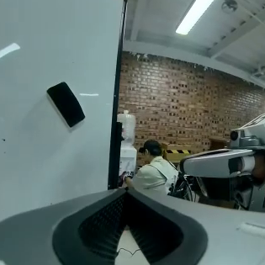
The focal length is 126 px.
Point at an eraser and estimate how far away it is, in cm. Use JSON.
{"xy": [66, 104], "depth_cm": 30.2}
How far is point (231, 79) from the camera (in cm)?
257.1
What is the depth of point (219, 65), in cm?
255.4
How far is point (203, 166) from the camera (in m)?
0.146
